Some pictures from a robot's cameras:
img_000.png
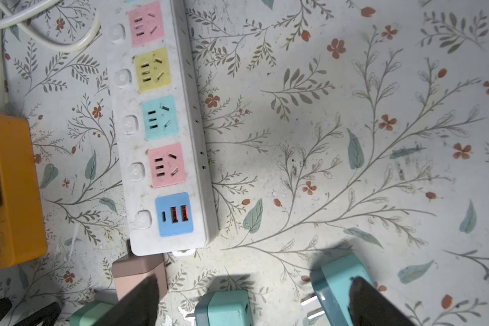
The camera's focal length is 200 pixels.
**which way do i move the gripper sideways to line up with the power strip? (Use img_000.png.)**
left

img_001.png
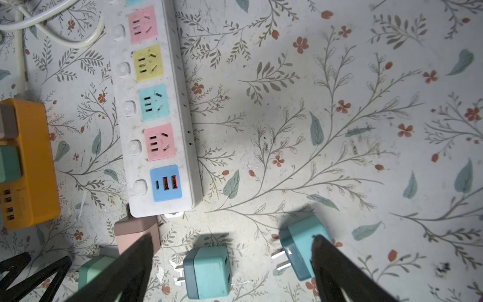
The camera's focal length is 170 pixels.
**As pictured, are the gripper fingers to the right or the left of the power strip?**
right

